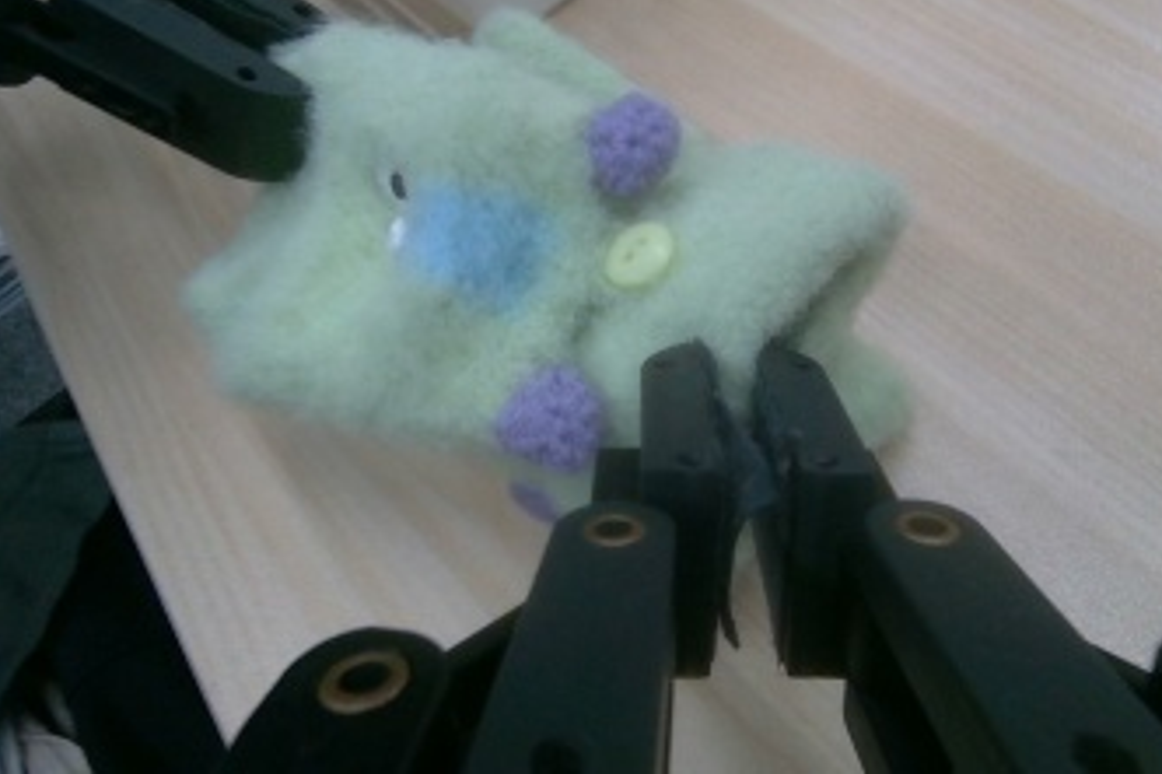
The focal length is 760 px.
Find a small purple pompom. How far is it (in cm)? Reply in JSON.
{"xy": [635, 124], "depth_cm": 9.6}
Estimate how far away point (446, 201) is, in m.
0.101
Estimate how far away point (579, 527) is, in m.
0.068
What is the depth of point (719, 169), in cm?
9.8
